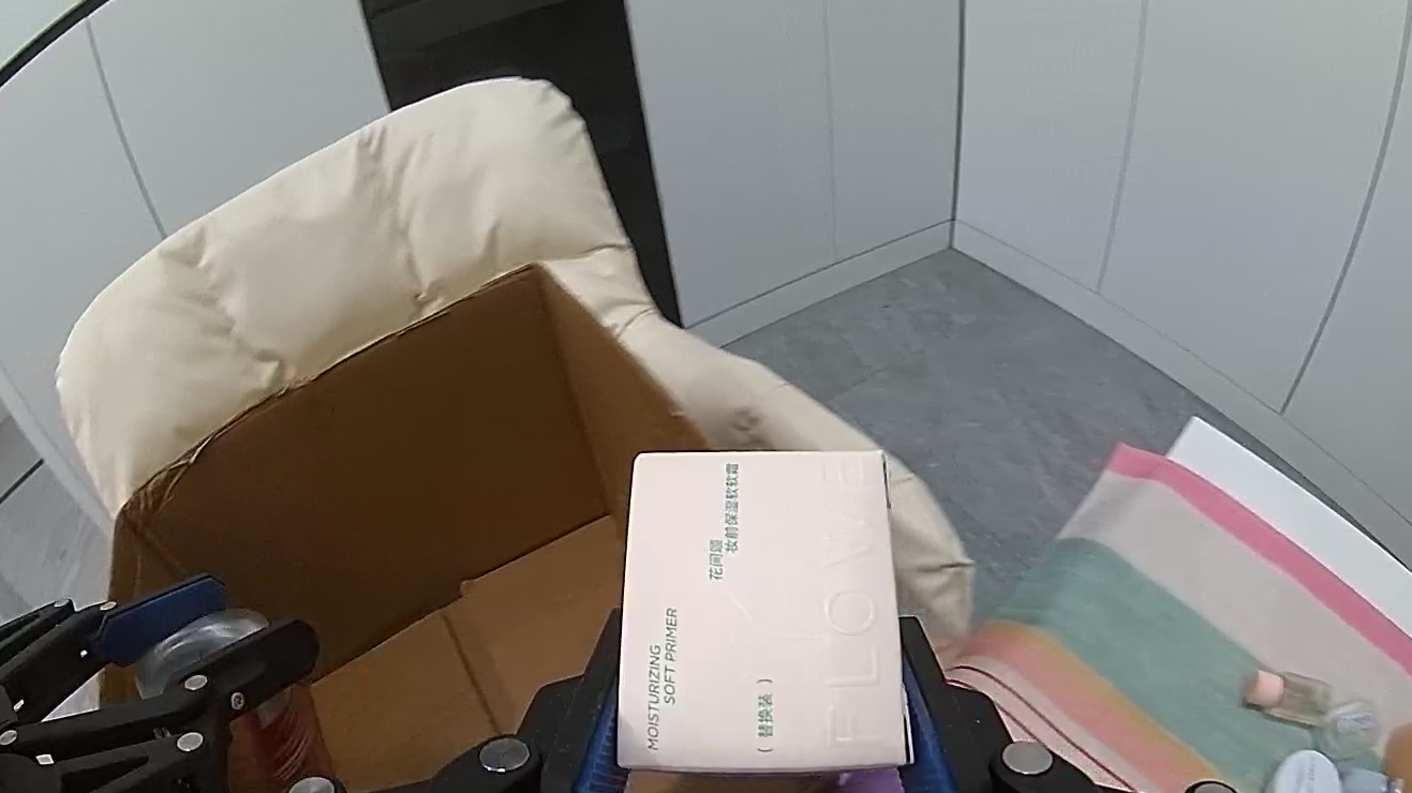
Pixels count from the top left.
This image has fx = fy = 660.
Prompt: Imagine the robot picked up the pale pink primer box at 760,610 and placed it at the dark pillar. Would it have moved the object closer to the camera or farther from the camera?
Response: Farther.

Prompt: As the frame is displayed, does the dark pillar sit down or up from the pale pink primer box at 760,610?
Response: Up.

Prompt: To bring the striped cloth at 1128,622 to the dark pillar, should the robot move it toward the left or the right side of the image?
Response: Left.

